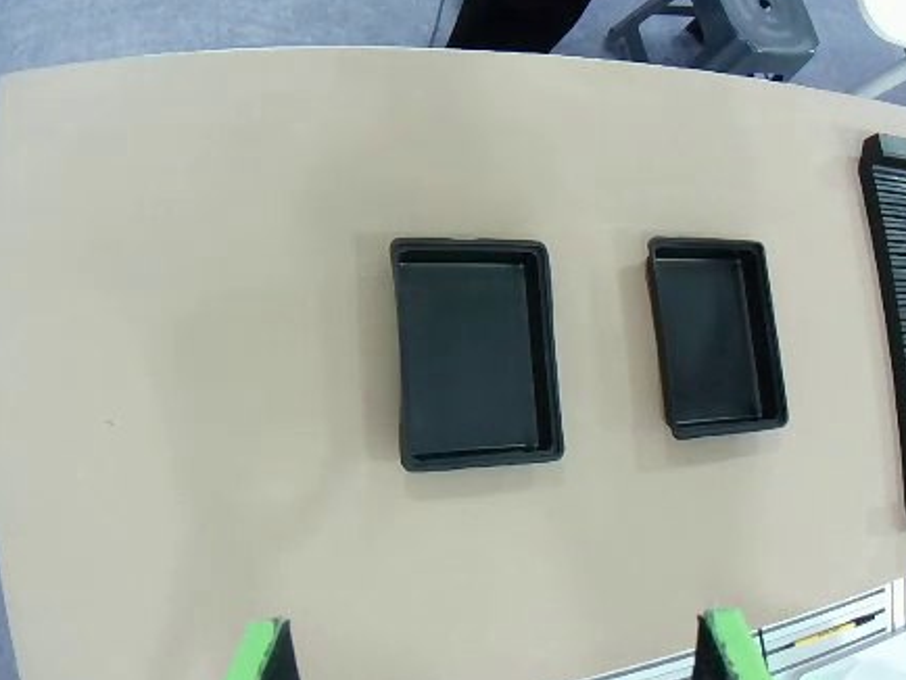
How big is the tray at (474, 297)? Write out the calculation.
Actual span ~ 19.0 cm
Edges: (472, 239), (482, 467)
Span in the image = sqrt((482 - 472)**2 + (467 - 239)**2) = 228 px
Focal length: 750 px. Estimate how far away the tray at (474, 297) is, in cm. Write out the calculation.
Distance from the camera = focal length * actual span / span in the image = 750 * 19.0 / 228 = 62.5 cm
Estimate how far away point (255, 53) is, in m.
0.603
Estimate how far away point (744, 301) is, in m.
0.739
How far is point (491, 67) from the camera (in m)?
0.675
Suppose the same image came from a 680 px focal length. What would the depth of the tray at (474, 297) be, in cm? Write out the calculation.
Distance from the camera = focal length * actual span / span in the image = 680 * 19.0 / 228 = 56.7 cm
